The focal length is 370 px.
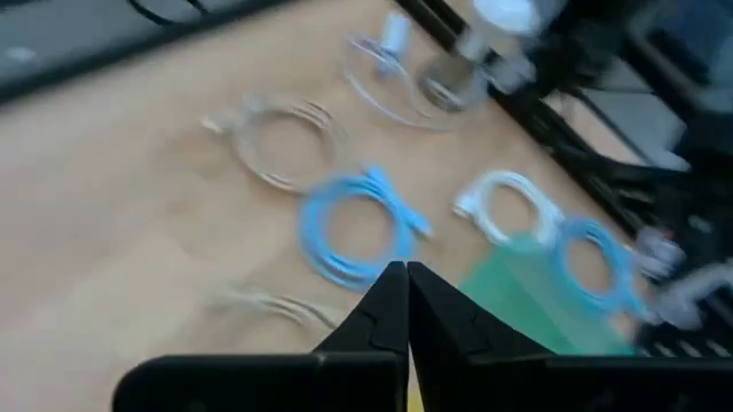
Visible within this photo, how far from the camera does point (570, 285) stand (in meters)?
0.52

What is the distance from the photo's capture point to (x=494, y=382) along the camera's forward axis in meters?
0.05

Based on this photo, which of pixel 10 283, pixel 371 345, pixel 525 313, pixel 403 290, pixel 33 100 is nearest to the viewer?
pixel 371 345

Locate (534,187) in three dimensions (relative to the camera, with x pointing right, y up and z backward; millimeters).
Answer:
(253, 35, -569)

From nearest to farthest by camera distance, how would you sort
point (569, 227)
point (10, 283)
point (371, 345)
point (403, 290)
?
point (371, 345)
point (403, 290)
point (10, 283)
point (569, 227)

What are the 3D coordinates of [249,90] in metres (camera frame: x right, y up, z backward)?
(-0.160, 0.158, -0.491)

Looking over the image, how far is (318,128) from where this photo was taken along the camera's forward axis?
50.3cm

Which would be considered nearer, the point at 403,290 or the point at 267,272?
the point at 403,290

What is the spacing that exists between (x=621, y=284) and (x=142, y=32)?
0.75 m

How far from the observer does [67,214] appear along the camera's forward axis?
367 mm

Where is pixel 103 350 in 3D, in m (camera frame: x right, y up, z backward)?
(-0.243, -0.129, -0.334)

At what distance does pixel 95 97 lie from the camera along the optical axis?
0.42 metres

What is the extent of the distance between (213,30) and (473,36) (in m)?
0.36

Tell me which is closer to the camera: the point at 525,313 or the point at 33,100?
the point at 33,100

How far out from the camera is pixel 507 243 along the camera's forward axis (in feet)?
1.70

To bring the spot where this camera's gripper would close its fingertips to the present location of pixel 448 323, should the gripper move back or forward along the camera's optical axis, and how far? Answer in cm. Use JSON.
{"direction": "back", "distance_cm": 4.0}

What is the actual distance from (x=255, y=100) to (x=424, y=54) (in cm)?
30.5

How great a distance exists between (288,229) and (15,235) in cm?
25.5

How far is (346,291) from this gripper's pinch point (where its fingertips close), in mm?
329

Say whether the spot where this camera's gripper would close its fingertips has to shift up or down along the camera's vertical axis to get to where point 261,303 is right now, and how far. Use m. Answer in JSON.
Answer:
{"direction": "down", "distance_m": 0.081}

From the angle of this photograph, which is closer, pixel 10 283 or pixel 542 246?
pixel 10 283

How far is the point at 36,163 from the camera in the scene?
1.233ft

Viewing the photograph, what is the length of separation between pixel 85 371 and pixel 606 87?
96.8 centimetres

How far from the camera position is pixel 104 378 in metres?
0.33

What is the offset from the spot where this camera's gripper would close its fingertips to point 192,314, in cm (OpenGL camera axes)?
(-18.7, -8.6, -25.9)

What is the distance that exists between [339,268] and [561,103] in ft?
1.69

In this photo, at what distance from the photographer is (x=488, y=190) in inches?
21.85
